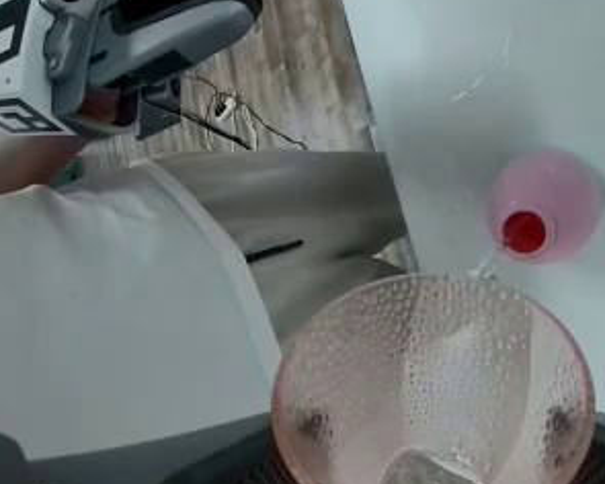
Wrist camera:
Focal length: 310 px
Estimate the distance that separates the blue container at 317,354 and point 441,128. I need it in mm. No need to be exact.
blue container not visible

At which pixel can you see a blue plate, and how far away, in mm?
not visible

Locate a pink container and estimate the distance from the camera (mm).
544,204, 108 mm

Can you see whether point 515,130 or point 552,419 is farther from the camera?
point 515,130

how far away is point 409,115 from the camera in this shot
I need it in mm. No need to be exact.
about 291 mm

